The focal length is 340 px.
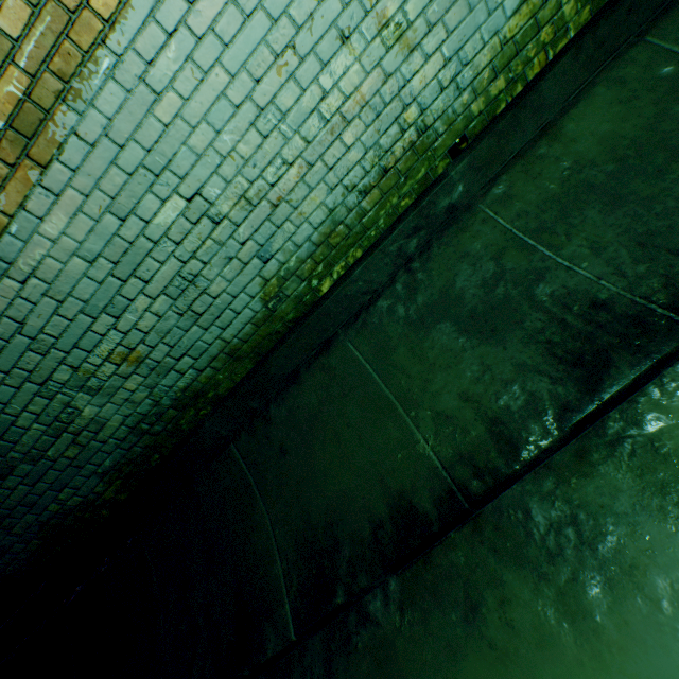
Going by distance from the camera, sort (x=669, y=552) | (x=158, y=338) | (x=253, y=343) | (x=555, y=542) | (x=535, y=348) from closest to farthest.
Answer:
(x=669, y=552)
(x=555, y=542)
(x=535, y=348)
(x=158, y=338)
(x=253, y=343)

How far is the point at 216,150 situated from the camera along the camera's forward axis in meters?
1.81

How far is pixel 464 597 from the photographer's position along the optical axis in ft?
5.19

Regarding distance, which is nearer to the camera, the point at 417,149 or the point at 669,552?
the point at 669,552

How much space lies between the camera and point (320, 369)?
249 cm

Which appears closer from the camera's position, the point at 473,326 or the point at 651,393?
the point at 651,393

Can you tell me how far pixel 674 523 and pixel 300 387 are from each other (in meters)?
2.02

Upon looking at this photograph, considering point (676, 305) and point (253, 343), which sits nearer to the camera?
point (676, 305)

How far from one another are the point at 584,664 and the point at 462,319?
1.58 m

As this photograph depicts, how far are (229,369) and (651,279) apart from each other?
101 inches

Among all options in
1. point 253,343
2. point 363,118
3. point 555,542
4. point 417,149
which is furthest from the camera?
point 253,343

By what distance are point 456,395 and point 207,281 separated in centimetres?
169

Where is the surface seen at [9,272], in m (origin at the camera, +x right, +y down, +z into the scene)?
(-1.77, -0.36, 1.82)

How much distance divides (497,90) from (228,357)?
247 cm

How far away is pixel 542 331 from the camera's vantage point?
1.82m

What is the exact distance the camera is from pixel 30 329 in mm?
2006

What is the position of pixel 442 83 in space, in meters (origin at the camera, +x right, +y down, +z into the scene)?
(0.60, -1.49, 1.97)

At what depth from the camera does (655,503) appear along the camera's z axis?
1328mm

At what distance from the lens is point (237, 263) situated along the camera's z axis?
2168mm

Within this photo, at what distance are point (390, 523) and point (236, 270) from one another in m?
1.77

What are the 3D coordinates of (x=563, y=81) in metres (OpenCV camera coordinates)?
(1.36, -1.57, 2.06)

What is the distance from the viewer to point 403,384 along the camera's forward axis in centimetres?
219

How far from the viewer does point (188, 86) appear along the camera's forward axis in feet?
5.38
